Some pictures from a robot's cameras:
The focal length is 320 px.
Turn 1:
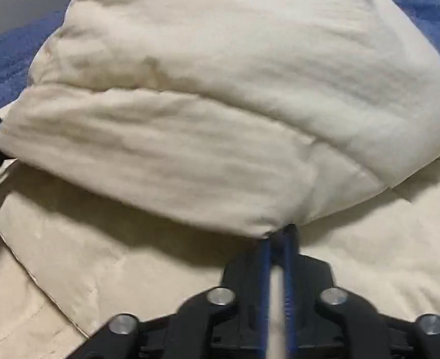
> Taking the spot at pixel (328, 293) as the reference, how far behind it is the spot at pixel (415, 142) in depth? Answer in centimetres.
Around 5.3 cm
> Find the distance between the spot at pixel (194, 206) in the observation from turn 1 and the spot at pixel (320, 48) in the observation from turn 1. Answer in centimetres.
Around 8.2 cm
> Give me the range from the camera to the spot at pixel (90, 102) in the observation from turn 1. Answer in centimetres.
Around 12.6 cm
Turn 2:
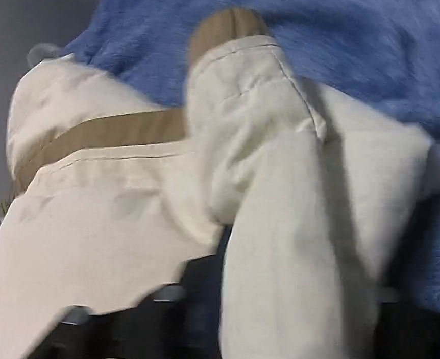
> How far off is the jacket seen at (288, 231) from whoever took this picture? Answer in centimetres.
Around 7.2 cm
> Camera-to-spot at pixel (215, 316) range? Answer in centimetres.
Around 7.3 cm
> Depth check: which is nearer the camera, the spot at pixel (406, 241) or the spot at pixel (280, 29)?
The spot at pixel (406, 241)
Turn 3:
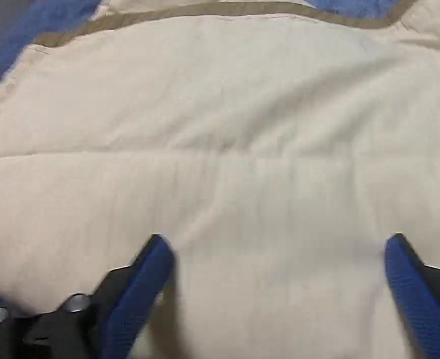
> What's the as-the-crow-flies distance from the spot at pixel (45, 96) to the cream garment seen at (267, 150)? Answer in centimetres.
Around 19.6 cm
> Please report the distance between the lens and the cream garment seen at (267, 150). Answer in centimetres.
Around 13.8 cm
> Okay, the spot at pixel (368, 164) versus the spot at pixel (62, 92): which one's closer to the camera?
The spot at pixel (368, 164)
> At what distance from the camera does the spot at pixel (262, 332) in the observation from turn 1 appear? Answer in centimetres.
Around 6.9 cm
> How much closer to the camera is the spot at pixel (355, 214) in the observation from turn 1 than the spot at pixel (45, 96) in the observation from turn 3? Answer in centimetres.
8.6 cm
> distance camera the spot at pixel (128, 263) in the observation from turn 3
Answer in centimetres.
Around 12.4 cm
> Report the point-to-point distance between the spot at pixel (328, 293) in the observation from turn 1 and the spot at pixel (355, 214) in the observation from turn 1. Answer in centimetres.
Around 7.5 cm
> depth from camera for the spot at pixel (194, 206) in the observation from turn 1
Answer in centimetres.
Around 11.8 cm
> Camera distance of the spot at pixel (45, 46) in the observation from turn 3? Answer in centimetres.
Around 34.1 cm
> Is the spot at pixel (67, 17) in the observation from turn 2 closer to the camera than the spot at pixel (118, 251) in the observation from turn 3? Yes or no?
No
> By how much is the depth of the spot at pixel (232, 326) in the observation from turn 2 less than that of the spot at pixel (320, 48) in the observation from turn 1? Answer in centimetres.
5.2 cm
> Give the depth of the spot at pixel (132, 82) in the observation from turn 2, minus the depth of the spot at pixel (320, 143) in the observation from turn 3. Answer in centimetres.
25.2 cm
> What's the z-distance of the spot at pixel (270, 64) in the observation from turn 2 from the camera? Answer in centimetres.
Around 10.1 cm
